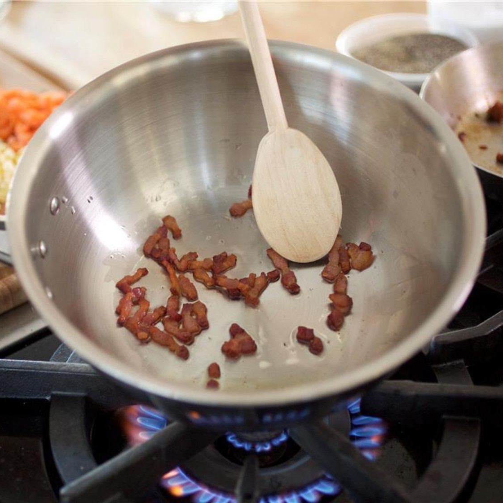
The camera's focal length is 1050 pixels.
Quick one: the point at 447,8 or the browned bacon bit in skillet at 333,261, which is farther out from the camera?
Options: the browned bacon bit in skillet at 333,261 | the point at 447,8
the point at 447,8
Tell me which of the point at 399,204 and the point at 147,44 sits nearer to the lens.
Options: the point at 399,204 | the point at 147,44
the point at 399,204
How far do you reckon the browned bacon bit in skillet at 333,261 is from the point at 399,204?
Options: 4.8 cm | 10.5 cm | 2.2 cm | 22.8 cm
4.8 cm
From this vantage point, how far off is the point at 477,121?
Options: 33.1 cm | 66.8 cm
66.8 cm
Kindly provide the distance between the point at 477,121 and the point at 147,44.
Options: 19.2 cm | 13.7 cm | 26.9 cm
26.9 cm
